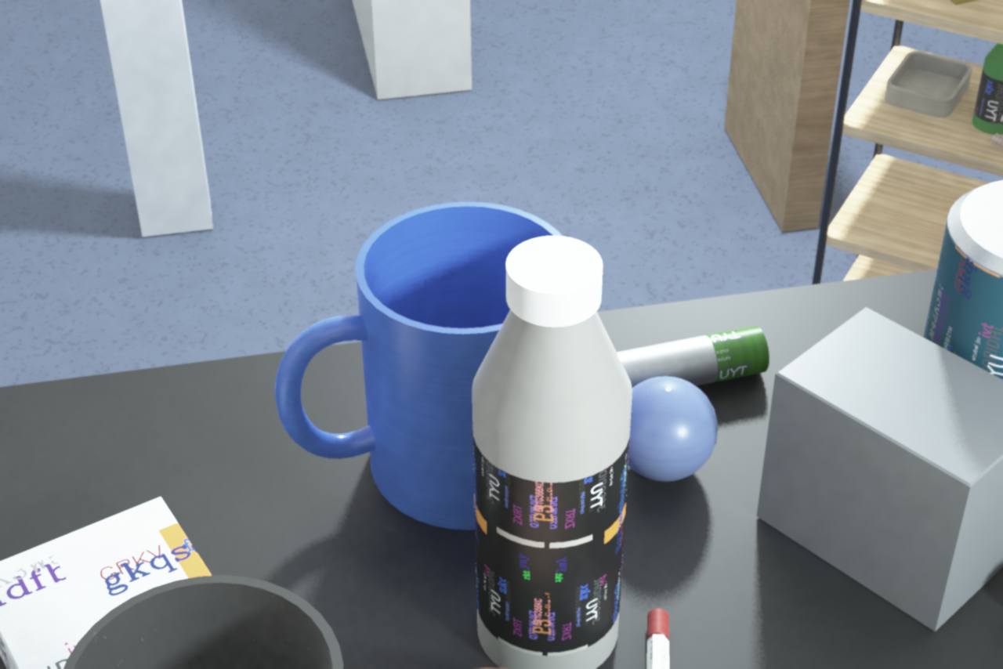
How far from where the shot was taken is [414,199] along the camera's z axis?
2.45 m

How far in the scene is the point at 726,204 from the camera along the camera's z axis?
2435 mm

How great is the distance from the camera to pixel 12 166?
8.290ft

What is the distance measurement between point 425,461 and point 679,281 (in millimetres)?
1679

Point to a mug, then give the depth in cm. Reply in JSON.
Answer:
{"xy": [416, 359], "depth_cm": 60.8}

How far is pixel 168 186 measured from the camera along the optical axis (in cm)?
233.1

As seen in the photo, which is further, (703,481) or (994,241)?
(703,481)

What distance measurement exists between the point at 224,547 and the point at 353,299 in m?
1.62

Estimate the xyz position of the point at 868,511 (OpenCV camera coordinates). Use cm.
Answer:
(13.7, 6.6, 61.3)

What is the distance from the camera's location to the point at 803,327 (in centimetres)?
75.8

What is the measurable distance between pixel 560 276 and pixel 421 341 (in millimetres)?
107

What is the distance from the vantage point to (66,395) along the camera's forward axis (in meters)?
0.72

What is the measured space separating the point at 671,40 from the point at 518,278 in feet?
7.80

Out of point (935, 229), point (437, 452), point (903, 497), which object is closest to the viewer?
point (903, 497)

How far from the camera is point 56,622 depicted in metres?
0.59

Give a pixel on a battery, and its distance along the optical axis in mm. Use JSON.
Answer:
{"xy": [700, 358], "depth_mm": 713}

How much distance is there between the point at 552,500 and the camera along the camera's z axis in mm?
541

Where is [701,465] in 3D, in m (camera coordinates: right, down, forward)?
(0.081, 0.053, 0.667)

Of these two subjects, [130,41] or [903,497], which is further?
[130,41]
